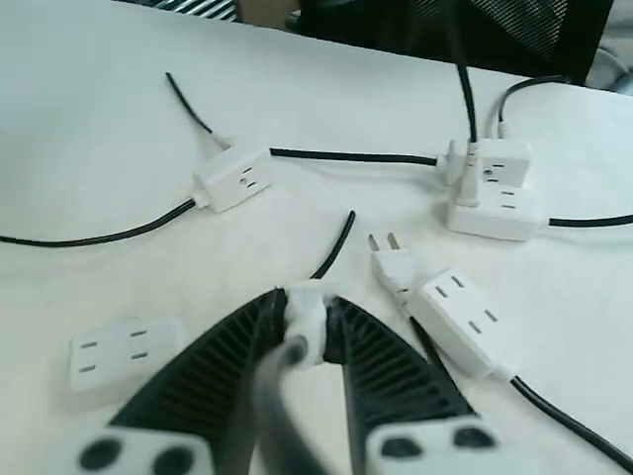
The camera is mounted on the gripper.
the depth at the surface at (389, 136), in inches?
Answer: about 13.3 in
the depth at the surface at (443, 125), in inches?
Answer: about 13.7 in
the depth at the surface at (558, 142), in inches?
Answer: about 13.0 in
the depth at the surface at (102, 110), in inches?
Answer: about 14.3 in
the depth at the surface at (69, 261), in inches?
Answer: about 10.1 in
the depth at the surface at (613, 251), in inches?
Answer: about 10.2 in
